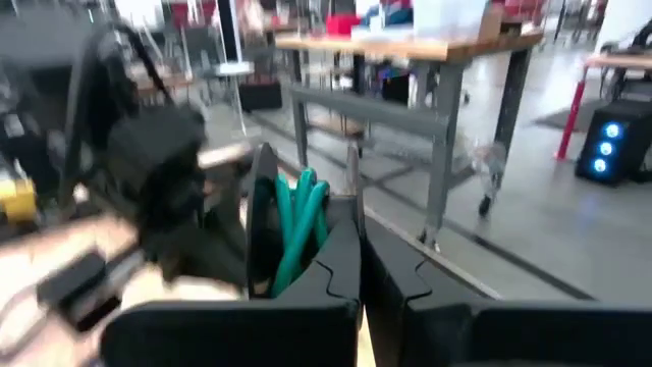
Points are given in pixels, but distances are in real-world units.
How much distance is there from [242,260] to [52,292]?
0.11 m

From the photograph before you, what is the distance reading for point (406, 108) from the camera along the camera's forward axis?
1576mm

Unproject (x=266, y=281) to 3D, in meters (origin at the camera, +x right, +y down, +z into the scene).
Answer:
(-0.020, 0.034, 0.110)

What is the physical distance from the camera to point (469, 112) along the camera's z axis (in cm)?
355.0

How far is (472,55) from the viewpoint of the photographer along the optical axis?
4.119ft

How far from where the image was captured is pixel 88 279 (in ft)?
0.64

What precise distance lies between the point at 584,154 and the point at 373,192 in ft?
4.72

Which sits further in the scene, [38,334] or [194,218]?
[38,334]

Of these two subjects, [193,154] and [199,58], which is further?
[199,58]

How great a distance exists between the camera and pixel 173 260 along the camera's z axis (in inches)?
8.88

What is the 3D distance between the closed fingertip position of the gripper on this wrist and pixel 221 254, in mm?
145

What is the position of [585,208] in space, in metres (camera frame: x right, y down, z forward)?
(1.558, 0.167, 1.949)

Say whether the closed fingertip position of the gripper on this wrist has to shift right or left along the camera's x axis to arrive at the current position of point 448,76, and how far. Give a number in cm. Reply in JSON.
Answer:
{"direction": "right", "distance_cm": 47.3}

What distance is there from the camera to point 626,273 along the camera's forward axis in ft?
4.88

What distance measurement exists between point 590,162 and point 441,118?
1.53 m

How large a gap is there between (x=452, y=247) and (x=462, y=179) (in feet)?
1.21

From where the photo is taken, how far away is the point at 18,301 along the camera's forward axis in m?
0.47

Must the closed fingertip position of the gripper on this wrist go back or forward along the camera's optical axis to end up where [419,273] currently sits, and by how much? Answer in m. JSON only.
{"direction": "back", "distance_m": 0.041}

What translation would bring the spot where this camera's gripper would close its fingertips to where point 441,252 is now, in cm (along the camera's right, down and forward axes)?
(58.9, 35.0, 157.7)

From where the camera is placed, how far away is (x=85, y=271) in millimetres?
197

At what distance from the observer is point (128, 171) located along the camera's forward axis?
0.683 ft

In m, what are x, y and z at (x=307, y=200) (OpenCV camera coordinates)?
(-0.006, 0.007, 0.114)

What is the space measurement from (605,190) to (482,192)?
2.549ft

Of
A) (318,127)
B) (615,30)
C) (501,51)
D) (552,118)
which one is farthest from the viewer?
(615,30)

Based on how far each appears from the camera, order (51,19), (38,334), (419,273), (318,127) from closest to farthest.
(419,273) → (51,19) → (38,334) → (318,127)

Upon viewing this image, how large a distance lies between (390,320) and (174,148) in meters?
0.18
